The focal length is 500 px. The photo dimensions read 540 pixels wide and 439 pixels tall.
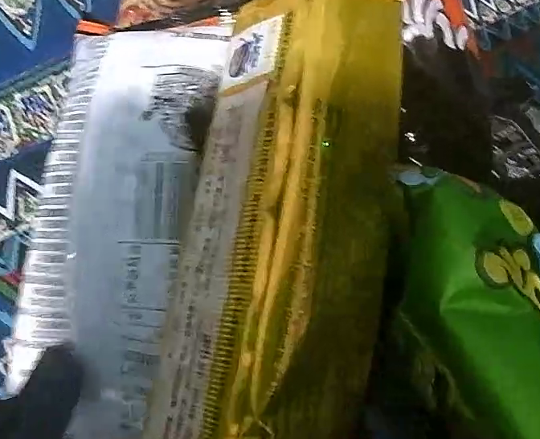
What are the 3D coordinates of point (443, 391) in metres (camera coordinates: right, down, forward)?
(0.033, 0.031, 0.083)

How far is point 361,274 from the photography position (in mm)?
92

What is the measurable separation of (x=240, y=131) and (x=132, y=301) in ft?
0.15

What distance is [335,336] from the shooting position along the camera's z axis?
8.7 centimetres

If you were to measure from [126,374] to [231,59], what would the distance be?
0.254ft

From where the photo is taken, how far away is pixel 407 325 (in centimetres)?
8.9

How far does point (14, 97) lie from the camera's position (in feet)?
0.56

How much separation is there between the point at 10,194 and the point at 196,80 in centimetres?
9.0

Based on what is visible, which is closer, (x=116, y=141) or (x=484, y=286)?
(x=484, y=286)

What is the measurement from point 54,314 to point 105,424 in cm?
3.0

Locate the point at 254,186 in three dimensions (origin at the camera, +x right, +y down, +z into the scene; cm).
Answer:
(-0.3, -0.6, 9.2)

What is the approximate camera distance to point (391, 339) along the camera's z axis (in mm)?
93

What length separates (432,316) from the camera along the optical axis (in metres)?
0.08

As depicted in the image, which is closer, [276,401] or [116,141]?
[276,401]

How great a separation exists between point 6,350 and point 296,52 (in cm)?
12.8

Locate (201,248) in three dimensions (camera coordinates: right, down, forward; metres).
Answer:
(-0.013, 0.006, 0.095)

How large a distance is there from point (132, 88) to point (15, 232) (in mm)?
76

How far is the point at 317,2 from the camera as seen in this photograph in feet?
0.33

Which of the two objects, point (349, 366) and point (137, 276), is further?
point (137, 276)

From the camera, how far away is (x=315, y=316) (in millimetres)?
85

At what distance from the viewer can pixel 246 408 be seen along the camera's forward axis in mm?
78
